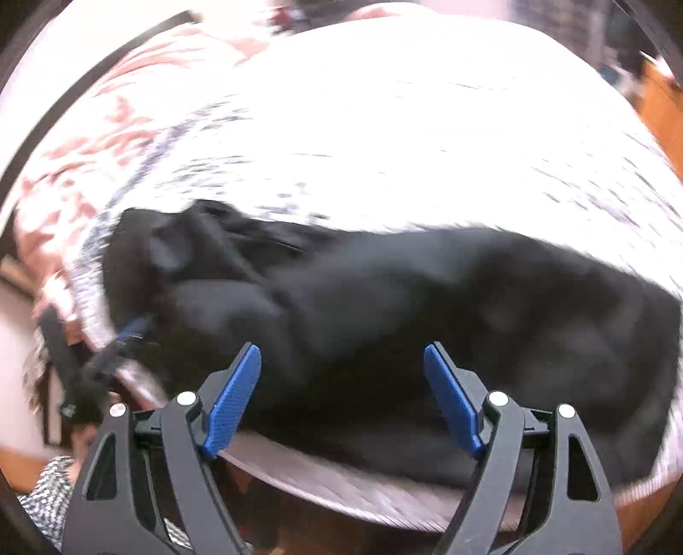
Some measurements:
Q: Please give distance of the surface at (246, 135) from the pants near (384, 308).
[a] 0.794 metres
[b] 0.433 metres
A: b
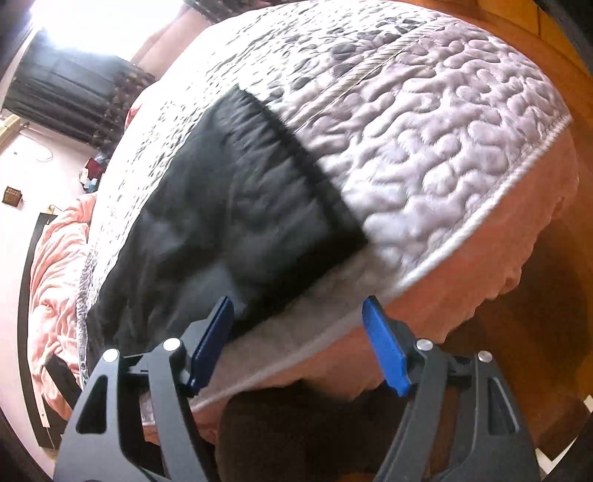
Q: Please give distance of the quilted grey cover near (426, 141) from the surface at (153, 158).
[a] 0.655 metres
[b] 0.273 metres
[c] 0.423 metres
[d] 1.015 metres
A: c
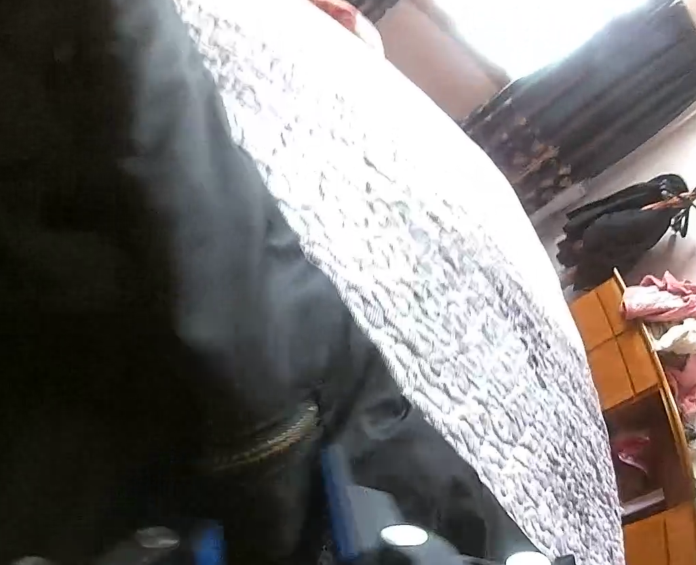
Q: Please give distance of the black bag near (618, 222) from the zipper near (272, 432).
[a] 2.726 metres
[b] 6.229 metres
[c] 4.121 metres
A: a
